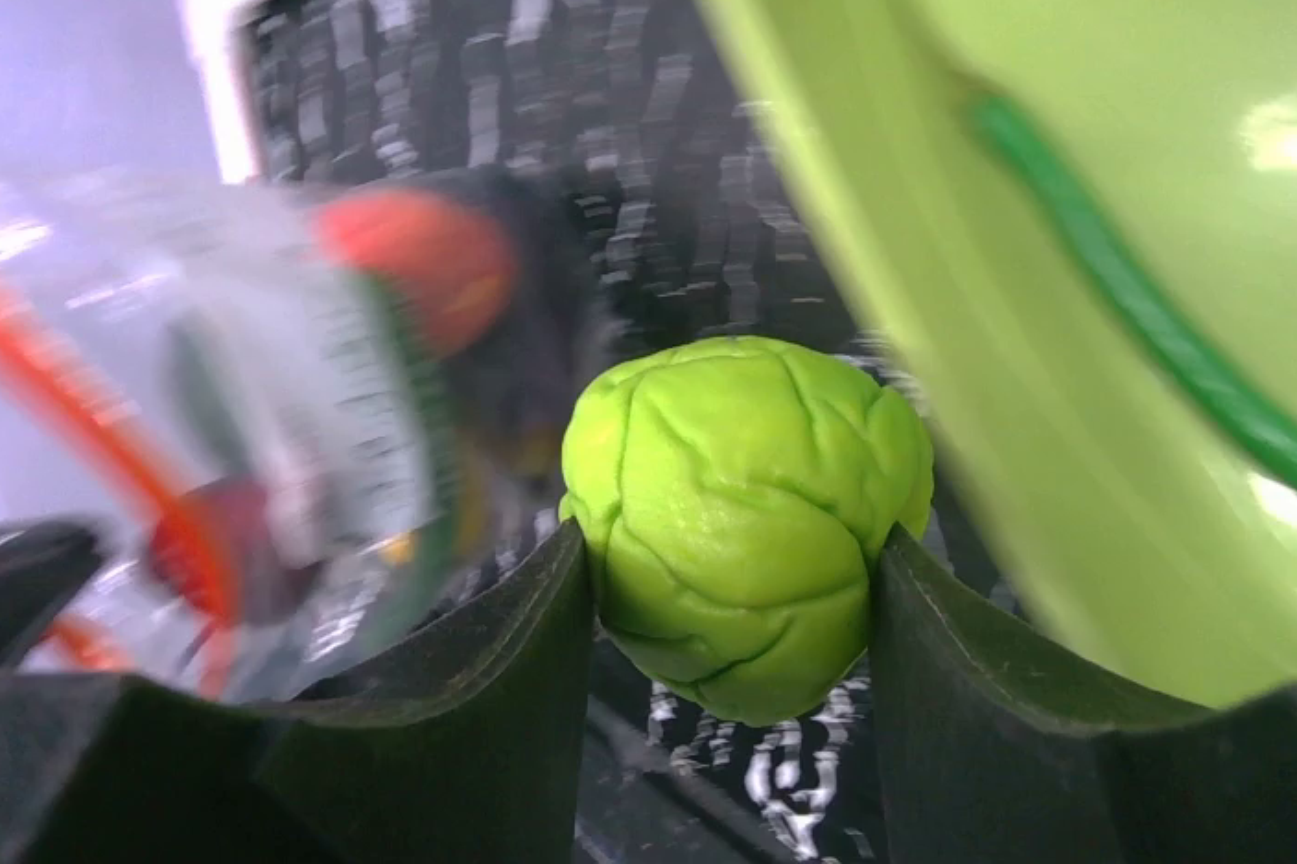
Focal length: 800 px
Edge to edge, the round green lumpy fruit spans 5 centimeters.
